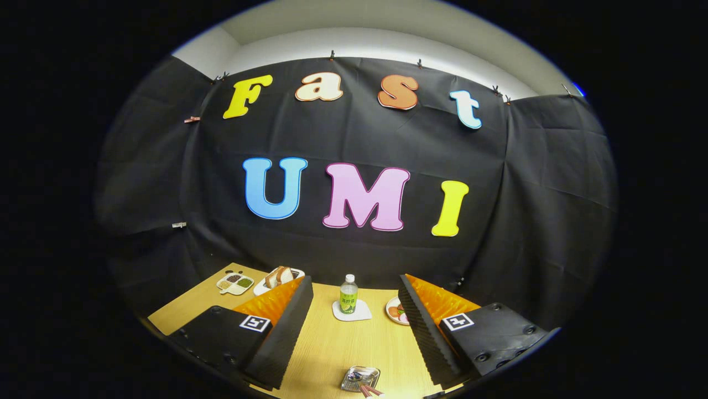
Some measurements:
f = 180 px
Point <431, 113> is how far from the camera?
70.2 centimeters
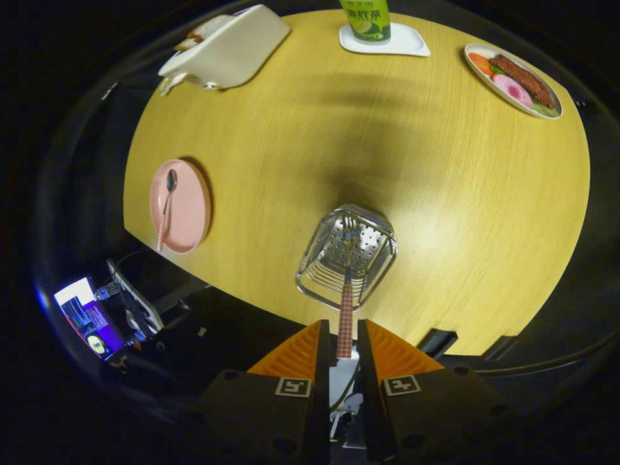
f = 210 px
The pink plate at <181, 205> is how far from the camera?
37.4 centimeters
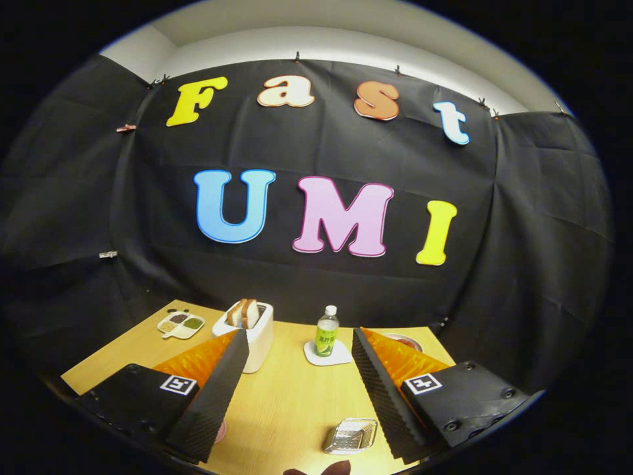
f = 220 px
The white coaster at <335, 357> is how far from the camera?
56.3 centimeters
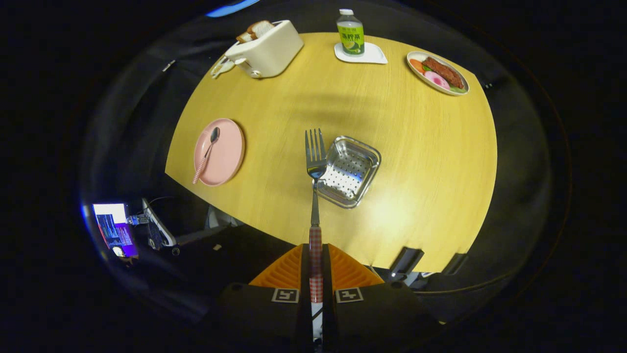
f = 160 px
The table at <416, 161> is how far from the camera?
27.5 centimeters
